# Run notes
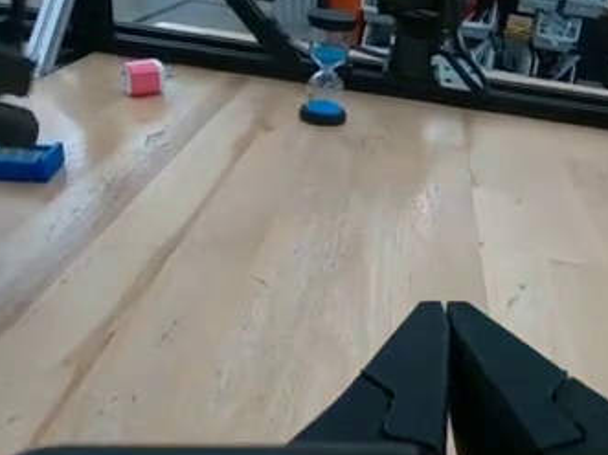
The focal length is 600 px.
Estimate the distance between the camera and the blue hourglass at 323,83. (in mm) 573
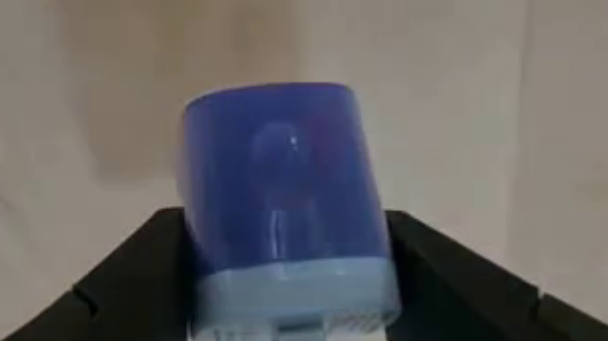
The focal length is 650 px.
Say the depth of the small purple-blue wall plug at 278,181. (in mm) 92
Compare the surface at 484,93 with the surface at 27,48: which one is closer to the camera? surface at 27,48
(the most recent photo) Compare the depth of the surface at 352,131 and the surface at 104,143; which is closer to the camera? surface at 352,131
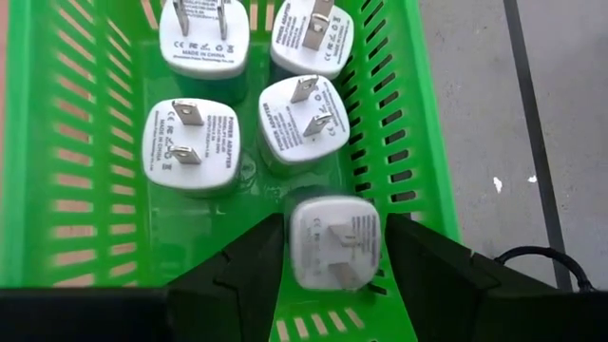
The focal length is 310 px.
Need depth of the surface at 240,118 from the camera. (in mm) 140
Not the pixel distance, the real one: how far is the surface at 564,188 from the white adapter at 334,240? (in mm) 173
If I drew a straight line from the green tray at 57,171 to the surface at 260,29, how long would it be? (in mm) 100
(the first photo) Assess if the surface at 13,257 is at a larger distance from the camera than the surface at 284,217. Nope
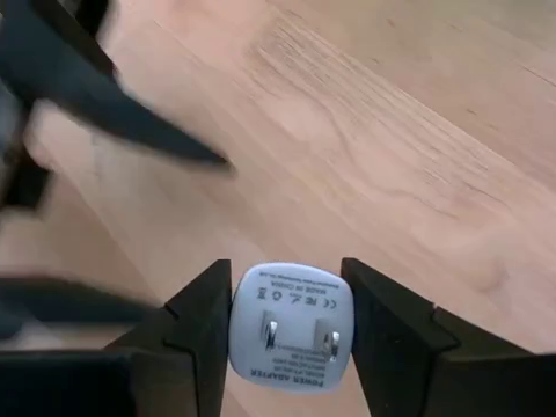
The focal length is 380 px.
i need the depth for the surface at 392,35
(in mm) 179
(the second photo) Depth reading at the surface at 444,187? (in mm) 164
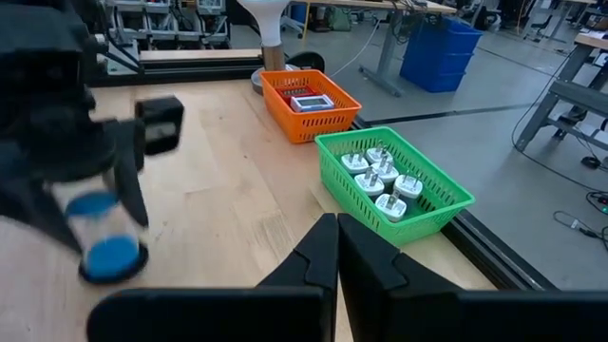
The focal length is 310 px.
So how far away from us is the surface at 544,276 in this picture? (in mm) 1411
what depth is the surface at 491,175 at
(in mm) 2037
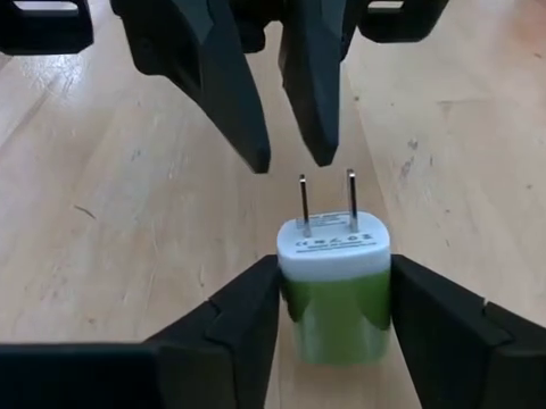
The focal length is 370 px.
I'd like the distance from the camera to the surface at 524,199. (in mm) 155
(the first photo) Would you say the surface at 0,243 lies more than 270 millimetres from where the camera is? Yep
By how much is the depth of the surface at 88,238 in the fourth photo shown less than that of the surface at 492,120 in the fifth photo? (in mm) 2569
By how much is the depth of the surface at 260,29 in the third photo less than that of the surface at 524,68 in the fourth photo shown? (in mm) 22
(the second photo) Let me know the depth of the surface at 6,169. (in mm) 139
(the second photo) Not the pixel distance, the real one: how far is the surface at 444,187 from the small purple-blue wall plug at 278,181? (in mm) 81
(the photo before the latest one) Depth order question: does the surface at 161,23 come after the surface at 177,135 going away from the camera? Yep
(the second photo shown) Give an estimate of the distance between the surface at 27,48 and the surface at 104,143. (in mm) 27
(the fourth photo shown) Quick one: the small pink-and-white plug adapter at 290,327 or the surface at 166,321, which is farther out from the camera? small pink-and-white plug adapter at 290,327
